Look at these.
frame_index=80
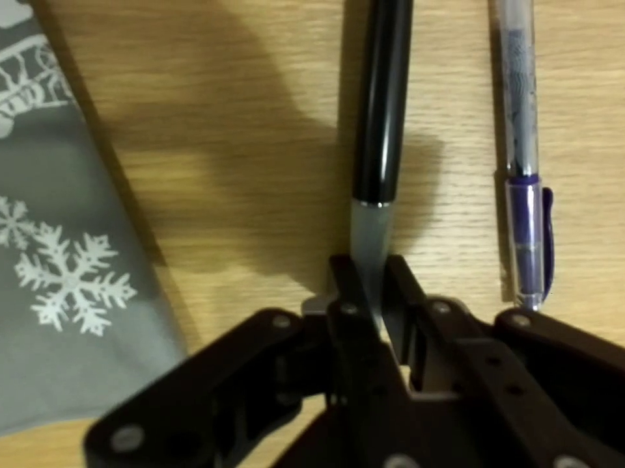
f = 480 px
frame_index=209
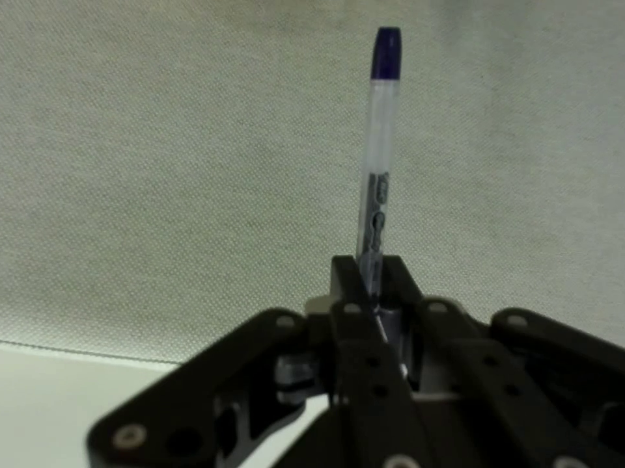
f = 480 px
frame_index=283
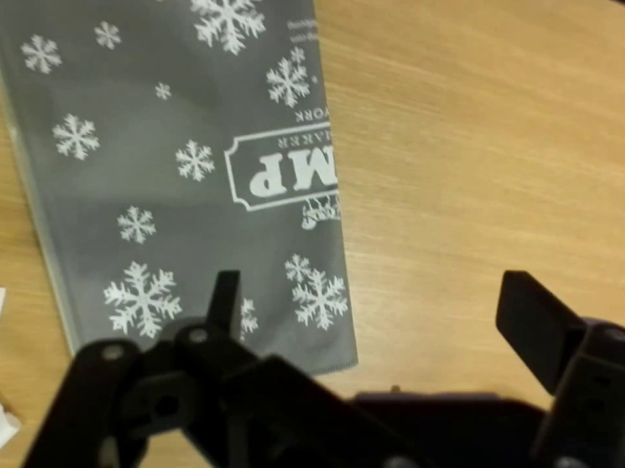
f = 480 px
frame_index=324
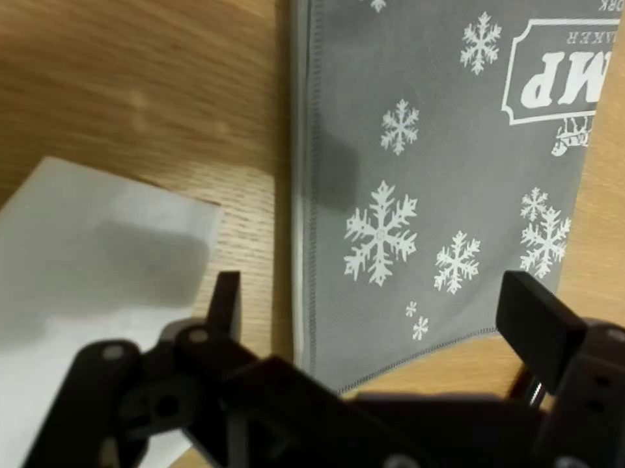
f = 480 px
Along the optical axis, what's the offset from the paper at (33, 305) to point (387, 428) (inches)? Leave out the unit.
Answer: -2.3
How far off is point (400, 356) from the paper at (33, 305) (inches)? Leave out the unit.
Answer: 6.4
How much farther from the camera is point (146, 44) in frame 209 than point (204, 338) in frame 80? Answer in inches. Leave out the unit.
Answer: 5.4
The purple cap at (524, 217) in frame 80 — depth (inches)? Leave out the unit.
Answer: 6.6
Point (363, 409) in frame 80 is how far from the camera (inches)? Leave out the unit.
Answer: 3.3
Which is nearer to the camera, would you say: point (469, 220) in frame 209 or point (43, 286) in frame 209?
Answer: point (43, 286) in frame 209
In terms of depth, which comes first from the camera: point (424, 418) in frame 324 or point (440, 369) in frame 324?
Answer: point (424, 418) in frame 324
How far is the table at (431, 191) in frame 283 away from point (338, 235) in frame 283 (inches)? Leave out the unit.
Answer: 3.2
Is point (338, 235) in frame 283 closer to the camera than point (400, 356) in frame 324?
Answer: Nope.
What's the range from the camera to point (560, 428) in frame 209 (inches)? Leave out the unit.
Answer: 3.1
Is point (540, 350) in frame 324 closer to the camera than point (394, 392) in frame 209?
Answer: Nope.
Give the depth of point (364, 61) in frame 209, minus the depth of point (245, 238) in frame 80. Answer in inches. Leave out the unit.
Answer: 7.8
